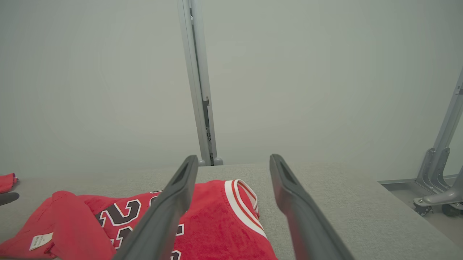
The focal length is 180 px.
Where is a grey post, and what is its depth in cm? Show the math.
Location: (198, 90)
Endpoints: (189, 84), (209, 81)
Apparent size = sqrt((209 - 189)**2 + (84 - 81)**2) = 20 px
Physical size ~ 7.2 cm
Distance from the camera = focal length * physical size / apparent size = 180 * 7.2 / 20 = 64.8 cm
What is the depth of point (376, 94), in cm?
64.9
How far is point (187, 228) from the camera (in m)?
0.218
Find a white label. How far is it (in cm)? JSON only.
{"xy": [39, 241], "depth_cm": 23.7}
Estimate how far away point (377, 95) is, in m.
0.650
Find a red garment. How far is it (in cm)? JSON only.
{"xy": [217, 224], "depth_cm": 21.4}
